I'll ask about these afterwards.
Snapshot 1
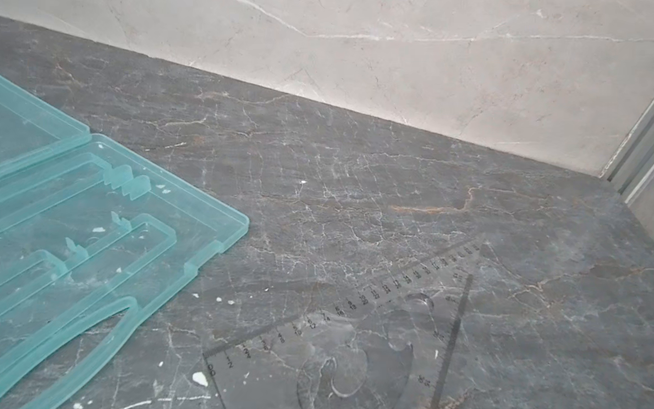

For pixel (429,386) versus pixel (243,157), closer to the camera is pixel (429,386).
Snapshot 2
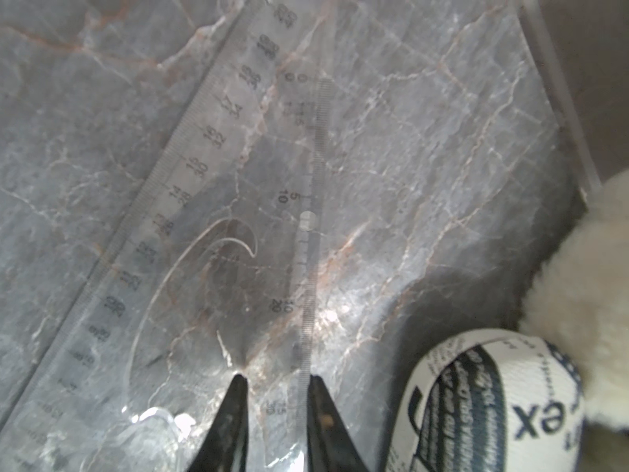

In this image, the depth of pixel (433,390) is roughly 10.0 centimeters.
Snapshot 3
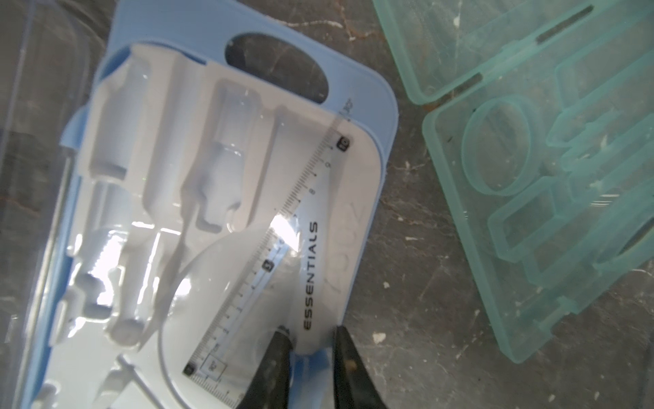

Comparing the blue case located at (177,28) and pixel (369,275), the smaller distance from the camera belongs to the blue case located at (177,28).
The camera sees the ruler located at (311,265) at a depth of 8.4 centimeters.
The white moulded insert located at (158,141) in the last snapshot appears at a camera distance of 7.2 centimeters.
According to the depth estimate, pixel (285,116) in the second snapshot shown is 8.8 centimeters from the camera.
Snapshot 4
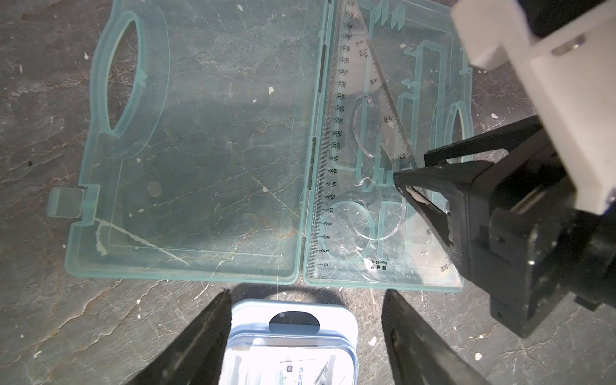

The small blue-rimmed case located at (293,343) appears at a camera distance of 15.2 centimeters.
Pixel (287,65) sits 18.7 centimeters from the camera.
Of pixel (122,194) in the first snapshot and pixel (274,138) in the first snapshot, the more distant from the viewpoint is pixel (274,138) in the first snapshot.
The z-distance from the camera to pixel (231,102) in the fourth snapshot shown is 17.6 centimeters.
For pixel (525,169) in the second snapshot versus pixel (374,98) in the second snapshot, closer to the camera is pixel (374,98) in the second snapshot.
